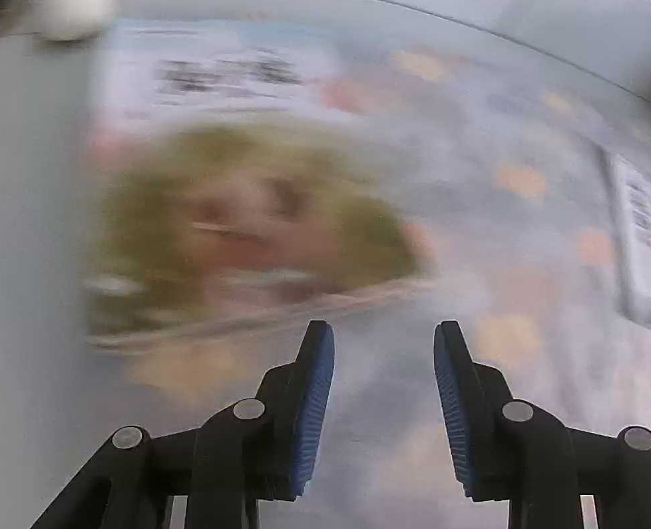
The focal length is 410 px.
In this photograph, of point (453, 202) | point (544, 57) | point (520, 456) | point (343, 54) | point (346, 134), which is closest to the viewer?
point (520, 456)

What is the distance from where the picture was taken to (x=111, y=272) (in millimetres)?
161

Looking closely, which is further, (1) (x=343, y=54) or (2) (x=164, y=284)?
(1) (x=343, y=54)

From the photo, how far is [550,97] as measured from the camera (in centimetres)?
38.7

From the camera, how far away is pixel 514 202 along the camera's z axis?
0.29m

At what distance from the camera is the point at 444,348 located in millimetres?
105

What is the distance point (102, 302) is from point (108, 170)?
2.61 inches

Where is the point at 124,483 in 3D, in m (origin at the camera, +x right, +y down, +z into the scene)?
(-0.040, 0.042, 0.064)

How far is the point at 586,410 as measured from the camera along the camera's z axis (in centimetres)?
23.2

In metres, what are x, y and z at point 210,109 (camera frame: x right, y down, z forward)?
(-0.067, -0.085, 0.213)

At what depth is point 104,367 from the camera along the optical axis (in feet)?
0.57

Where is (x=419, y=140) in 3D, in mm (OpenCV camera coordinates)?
(69, -92, 290)

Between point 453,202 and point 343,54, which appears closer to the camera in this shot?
point 453,202

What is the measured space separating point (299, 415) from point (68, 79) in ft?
0.95

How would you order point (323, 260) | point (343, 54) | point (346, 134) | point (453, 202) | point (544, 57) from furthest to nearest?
point (544, 57), point (343, 54), point (453, 202), point (346, 134), point (323, 260)

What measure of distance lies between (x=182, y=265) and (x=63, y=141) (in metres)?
0.14

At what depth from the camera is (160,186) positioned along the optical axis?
7.29 inches

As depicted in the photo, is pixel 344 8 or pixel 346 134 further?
pixel 344 8

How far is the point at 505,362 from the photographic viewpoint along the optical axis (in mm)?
232

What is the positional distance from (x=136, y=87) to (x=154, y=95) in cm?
1.4

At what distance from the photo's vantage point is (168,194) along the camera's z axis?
18.5 centimetres

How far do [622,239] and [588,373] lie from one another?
0.15 meters

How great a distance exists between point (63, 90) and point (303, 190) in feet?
0.65
